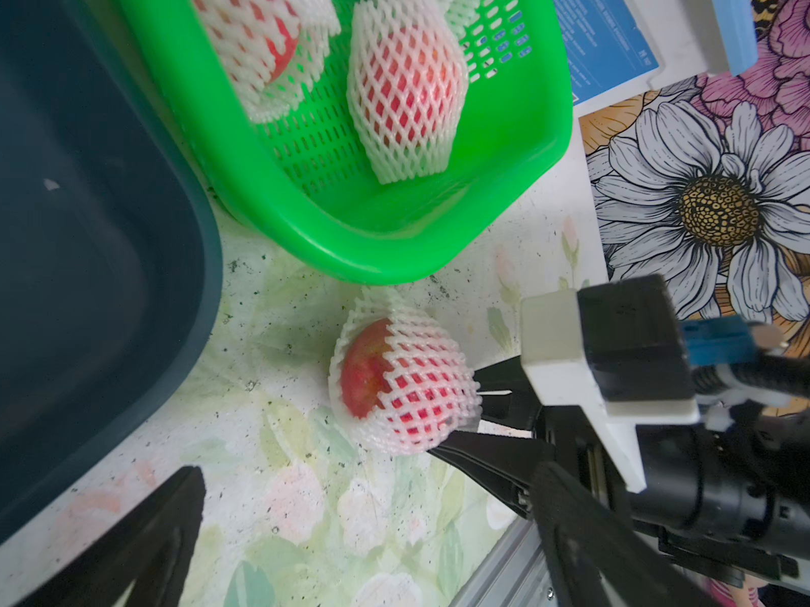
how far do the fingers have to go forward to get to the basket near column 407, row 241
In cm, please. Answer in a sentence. The fingertips would draw level with the basket near column 407, row 241 after a forward move of 5.4 cm.
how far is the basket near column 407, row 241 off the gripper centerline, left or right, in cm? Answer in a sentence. The left/right displacement of the basket near column 407, row 241 relative to the tool tip is 1.2 cm right.
